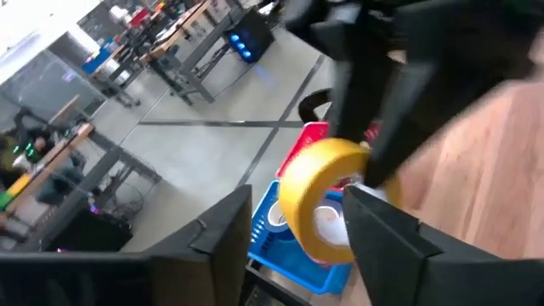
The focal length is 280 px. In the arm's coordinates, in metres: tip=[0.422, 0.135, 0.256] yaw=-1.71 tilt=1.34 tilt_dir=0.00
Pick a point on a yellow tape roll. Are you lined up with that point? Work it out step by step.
Yellow tape roll: pixel (333, 158)
Where the gripper would land if lowered vertically: (345, 263)
Gap right in the image ≈ 0.018 m (as if seen from straight overhead; perspective puts the point's pixel left of the landing spot)
Gap up in the image ≈ 0.021 m
Image right, in the arm's axes = (cos(yaw), sin(yaw)) = (cos(-1.71), sin(-1.71)) = (-0.139, -0.990)
Image up, in the arm's axes = (-sin(yaw), cos(yaw)) = (0.990, -0.139)
Move = gap right · image right + gap up · image up = 0.018 · (-0.139, -0.990) + 0.021 · (0.990, -0.139) = (0.018, -0.021) m
Target = tip + move = (0.422, 0.135) + (0.018, -0.021) = (0.440, 0.114) m
Length of the move = √(0.018² + (-0.021)²) = 0.028 m
Lined up (within 0.02 m)? 0.028 ≥ 0.02, so no
